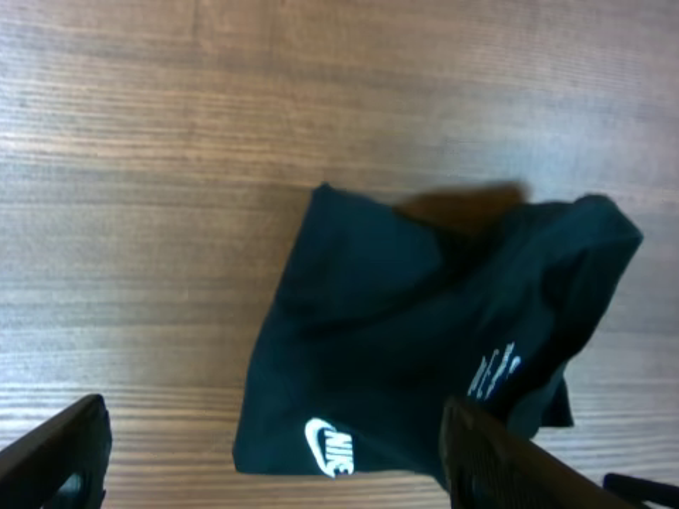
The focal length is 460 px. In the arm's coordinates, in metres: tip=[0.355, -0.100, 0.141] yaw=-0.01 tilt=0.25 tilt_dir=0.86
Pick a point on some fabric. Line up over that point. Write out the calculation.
Fabric: pixel (422, 316)
Going straight down, the gripper lands at: (230, 244)
Gap right in the image ≈ 0.102 m
Gap up in the image ≈ -0.039 m
Image right, in the arm's axes = (cos(yaw), sin(yaw)) = (cos(-0.01), sin(-0.01)) = (1.000, -0.010)
Image up, in the arm's axes = (-sin(yaw), cos(yaw)) = (0.010, 1.000)
Move = gap right · image right + gap up · image up = 0.102 · (1.000, -0.010) + (-0.039) · (0.010, 1.000) = (0.102, -0.040) m
Goal = tip + move = (0.355, -0.100) + (0.102, -0.040) = (0.457, -0.140) m
Length of the move = √(0.102² + (-0.040)²) = 0.110 m
Already lined up (within 0.02 m)? 0.110 ≥ 0.02, so no
